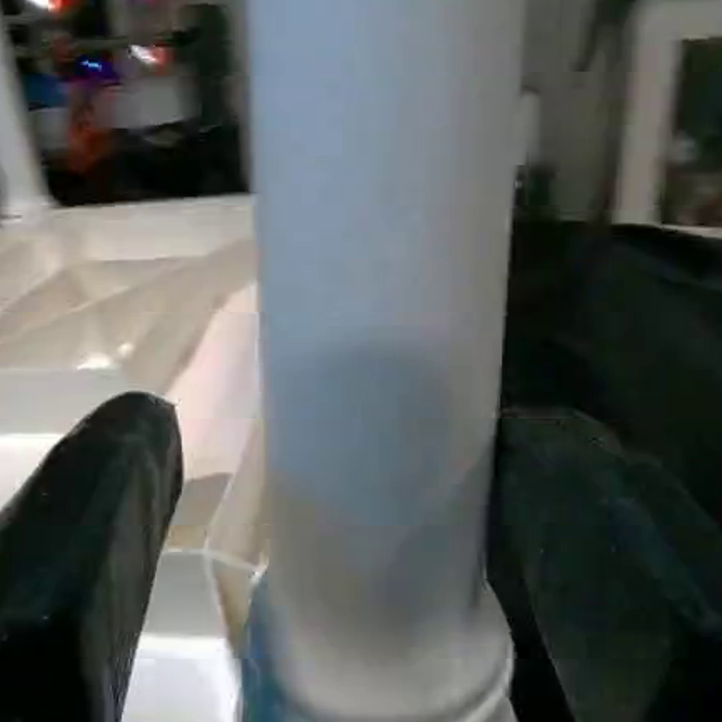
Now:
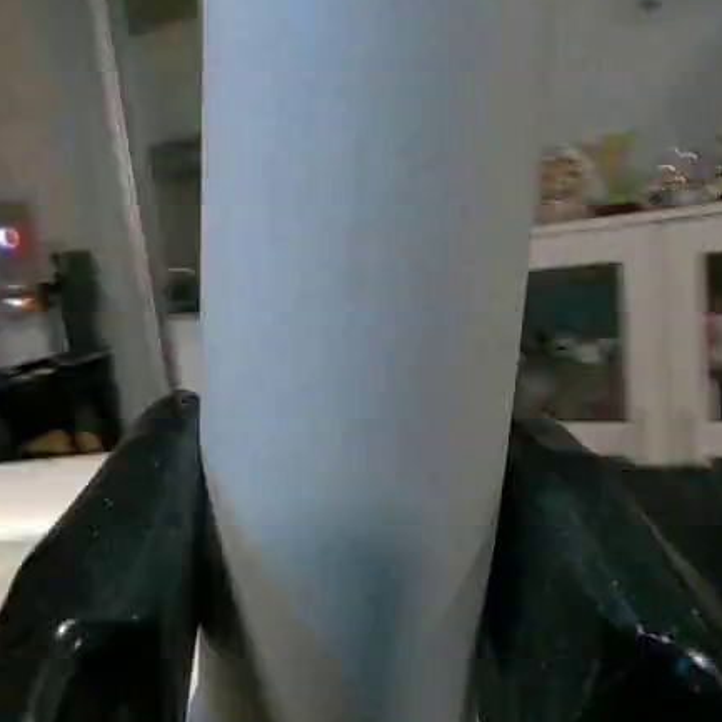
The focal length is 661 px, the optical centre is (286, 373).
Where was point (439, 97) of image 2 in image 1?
out of view
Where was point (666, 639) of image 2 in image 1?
on the gripper
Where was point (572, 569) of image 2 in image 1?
on the gripper
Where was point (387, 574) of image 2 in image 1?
moved
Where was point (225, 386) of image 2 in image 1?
moved
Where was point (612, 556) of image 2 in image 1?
on the gripper
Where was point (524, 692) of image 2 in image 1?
on the gripper
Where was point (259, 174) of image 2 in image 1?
moved
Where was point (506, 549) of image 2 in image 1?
on the gripper
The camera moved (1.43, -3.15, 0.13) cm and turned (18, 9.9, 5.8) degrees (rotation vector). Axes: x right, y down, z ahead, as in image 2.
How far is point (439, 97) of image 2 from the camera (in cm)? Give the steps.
Match in image 1: out of view, so can't triangulate
Depth by eye: about 5.0 cm
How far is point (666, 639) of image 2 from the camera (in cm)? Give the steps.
Match in image 1: it moves with the camera, so can't triangulate
Depth by eye: about 4.6 cm
